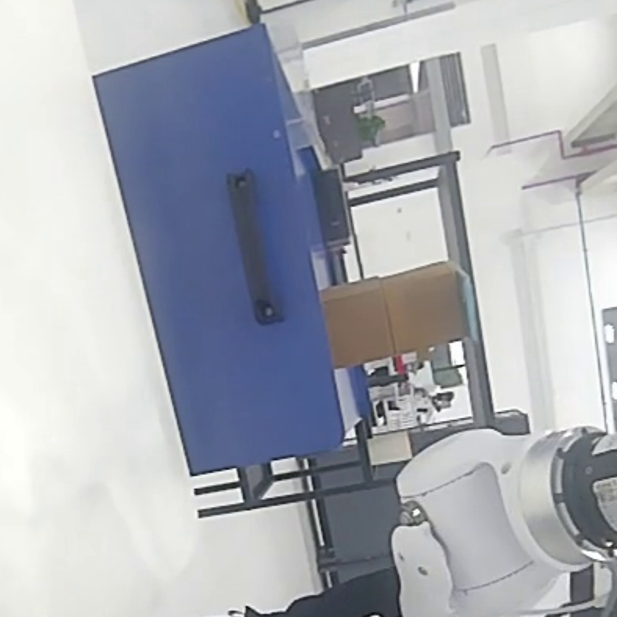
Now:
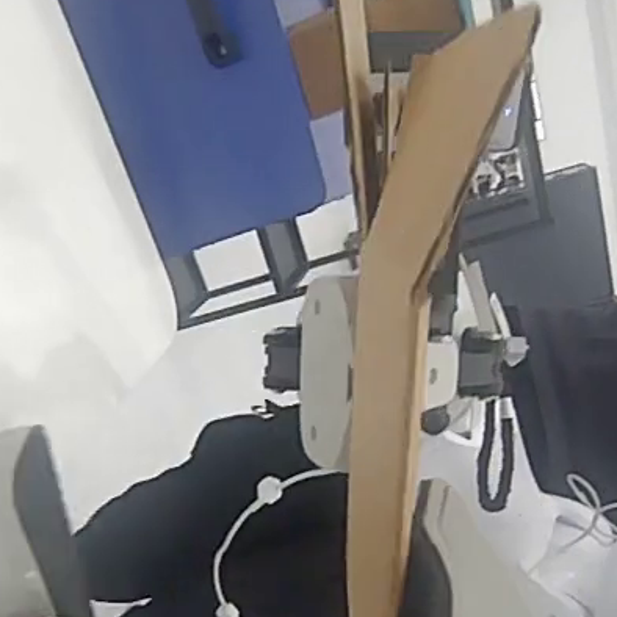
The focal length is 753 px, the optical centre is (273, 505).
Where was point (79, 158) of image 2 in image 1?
[139, 387]
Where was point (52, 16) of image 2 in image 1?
[131, 267]
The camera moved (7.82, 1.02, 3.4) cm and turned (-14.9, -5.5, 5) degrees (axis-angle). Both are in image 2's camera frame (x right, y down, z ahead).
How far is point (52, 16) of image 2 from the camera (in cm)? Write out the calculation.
In image 1: (131, 267)
Lens distortion: too large to triangulate
Depth ≈ 55.5 cm
